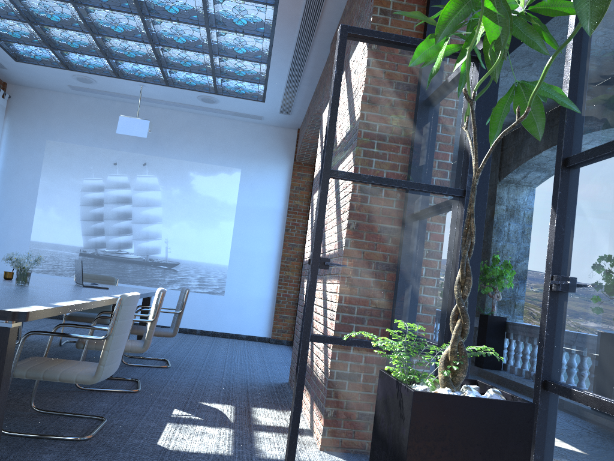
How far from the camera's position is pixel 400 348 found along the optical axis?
150cm

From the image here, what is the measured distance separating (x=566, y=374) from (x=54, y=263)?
920 cm

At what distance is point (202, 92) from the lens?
8593mm

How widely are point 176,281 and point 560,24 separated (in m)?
7.05

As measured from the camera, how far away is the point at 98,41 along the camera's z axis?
23.4 ft

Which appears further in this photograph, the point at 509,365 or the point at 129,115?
the point at 129,115

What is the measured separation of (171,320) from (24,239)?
2906 millimetres

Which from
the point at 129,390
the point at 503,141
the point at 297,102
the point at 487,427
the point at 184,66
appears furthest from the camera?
the point at 503,141

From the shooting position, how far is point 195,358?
6.93 metres

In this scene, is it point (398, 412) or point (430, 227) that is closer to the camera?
point (398, 412)

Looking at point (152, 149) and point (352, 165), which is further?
point (152, 149)

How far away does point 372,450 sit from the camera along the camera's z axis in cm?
160

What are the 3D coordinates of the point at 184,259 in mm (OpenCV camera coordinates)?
(-2219, 142, 9613)

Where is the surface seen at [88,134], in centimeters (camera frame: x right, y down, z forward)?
(-391, -209, 952)

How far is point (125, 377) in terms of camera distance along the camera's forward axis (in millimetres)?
5098

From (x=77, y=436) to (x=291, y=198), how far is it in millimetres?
6929

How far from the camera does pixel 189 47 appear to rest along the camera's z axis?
6966 millimetres

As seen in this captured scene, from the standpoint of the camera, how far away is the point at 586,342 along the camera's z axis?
1786 millimetres

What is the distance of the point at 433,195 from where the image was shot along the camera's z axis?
2.77m

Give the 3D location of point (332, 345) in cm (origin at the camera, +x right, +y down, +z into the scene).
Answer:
(13, 47, 267)

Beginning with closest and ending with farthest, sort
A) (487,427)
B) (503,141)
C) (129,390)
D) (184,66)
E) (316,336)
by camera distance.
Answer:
(487,427) < (316,336) < (129,390) < (184,66) < (503,141)

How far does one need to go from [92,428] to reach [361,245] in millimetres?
2236

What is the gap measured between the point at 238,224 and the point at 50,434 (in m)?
6.69
